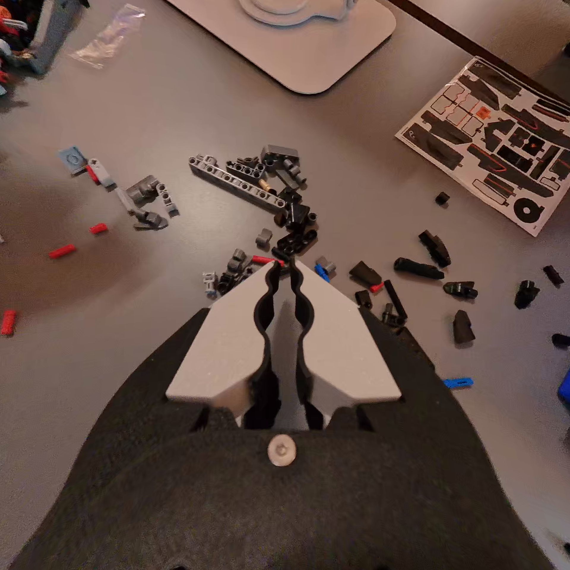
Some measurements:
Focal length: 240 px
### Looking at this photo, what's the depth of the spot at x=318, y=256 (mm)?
188 millimeters

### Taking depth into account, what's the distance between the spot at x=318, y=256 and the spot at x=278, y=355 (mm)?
80 millimeters

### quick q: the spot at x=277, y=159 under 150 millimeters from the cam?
no

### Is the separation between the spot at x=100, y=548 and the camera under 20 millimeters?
no

